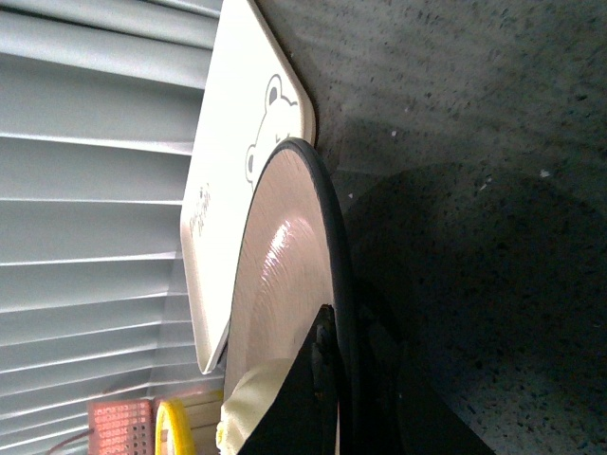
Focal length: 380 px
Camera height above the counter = 4.4 inches
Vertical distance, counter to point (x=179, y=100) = 1.2 inches
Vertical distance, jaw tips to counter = 2.3 inches
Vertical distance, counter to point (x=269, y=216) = 1.4 inches
